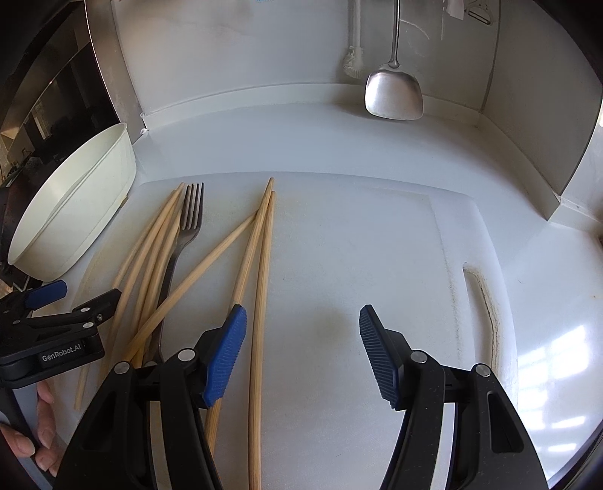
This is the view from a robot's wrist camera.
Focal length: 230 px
Is point (353, 174) out past 4.4 inches from the camera?
yes
How far off is point (403, 285) from whoever took this picture?
approx. 5.6 inches
Work out how far point (123, 198) is from the camera's viewpoint.
approx. 9.0 inches
